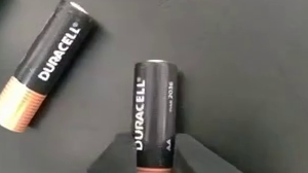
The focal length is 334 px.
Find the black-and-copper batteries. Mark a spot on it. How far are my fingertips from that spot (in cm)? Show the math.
Where the fingertips would meet: at (155, 149), depth: about 11.0 cm
Black-and-copper batteries: at (41, 66), depth: about 10.3 cm
Forward = object depth - fingertip depth = 10.3 - 11.0 = -0.7 cm
Right of the fingertips: about -3.6 cm
Down from the fingertips: about -2.7 cm
Distance = sqrt(forward^2 + right^2 + down^2) = sqrt((-0.7)^2 + (-3.6)^2 + (-2.7)^2) = 4.6 cm
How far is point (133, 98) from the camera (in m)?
0.100
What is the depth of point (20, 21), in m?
0.116
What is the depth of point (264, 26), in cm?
10.0
